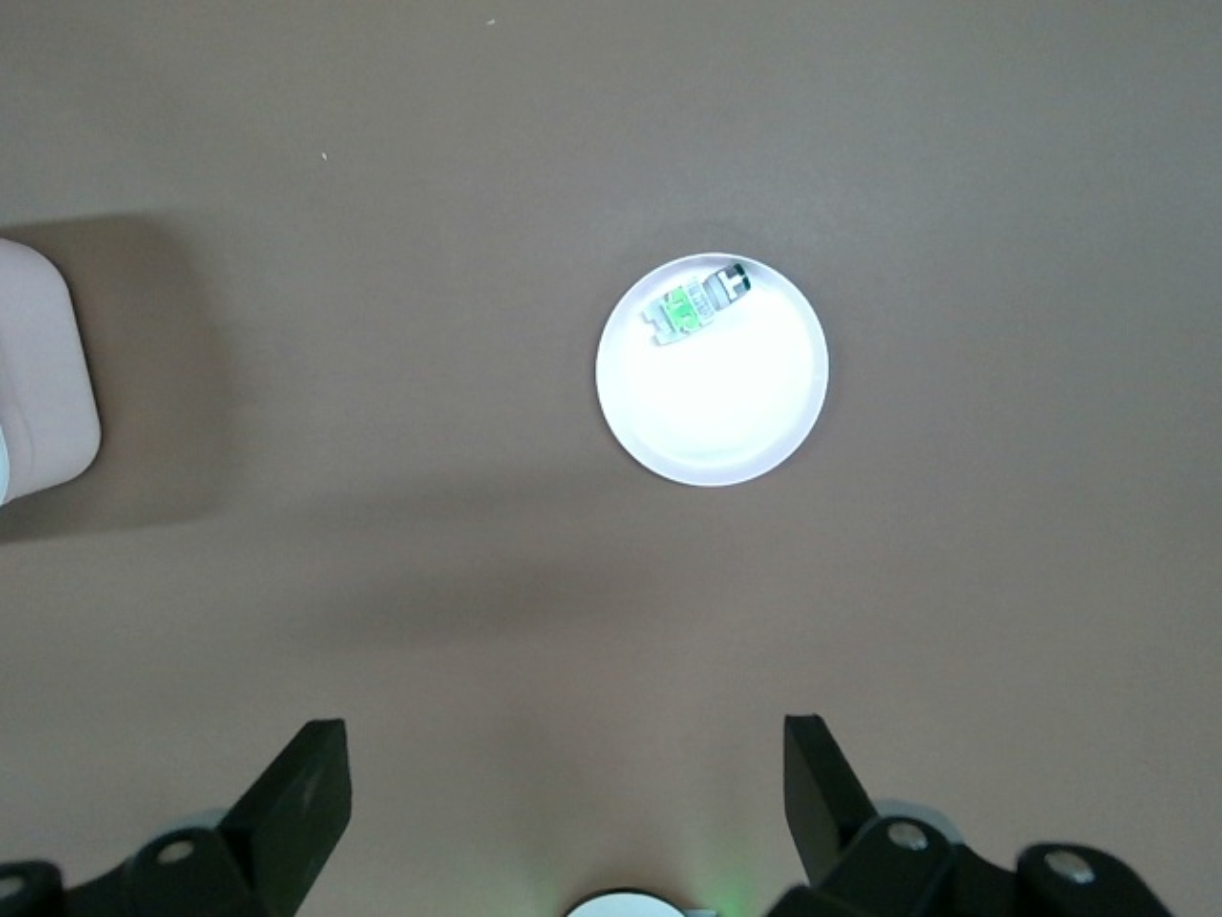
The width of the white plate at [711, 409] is 7.3 in.
